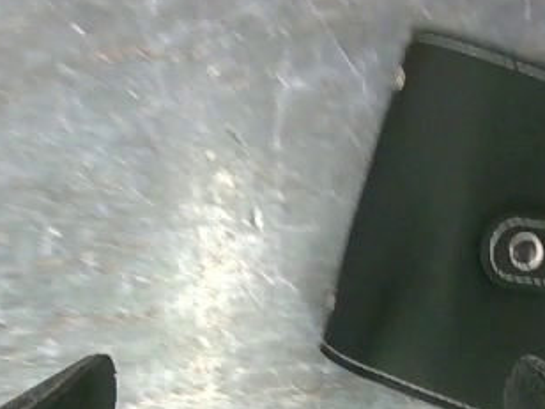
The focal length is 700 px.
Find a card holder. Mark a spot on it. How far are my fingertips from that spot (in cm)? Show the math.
Where the fingertips would meet: at (307, 373), depth ≈ 14.9 cm
Card holder: at (510, 160), depth ≈ 20.6 cm
Forward = object depth − fingertip depth = 20.6 − 14.9 = 5.7 cm
Right of the fingertips ≈ 6.0 cm
Down from the fingertips ≈ -5.6 cm
Total distance = √(forward² + right² + down²) = √(5.7² + 6.0² + (-5.6)²) = 10.0 cm
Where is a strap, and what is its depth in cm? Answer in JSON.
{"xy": [526, 252], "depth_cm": 20.3}
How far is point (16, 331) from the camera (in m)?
0.255
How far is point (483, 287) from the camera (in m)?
0.209
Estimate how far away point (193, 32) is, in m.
0.231
